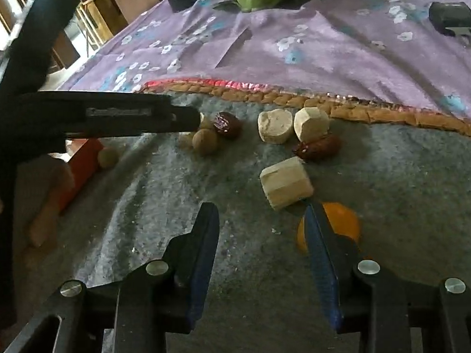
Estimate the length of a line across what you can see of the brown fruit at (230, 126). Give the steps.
Actual size ≈ 2.6 cm
Opposite edges: (213, 118), (241, 132)
Apparent size = √((241 − 213)² + (132 − 118)²) = 31 px
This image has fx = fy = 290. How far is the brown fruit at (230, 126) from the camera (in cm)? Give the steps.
Depth = focal length × actual size ÷ apparent size = 290 × 2.6 ÷ 31 = 24.3 cm
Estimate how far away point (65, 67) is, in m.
3.168
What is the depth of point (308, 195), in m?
0.176
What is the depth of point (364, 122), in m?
0.206
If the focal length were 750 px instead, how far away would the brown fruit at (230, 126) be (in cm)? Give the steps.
Depth = focal length × actual size ÷ apparent size = 750 × 2.6 ÷ 31 = 62.9 cm
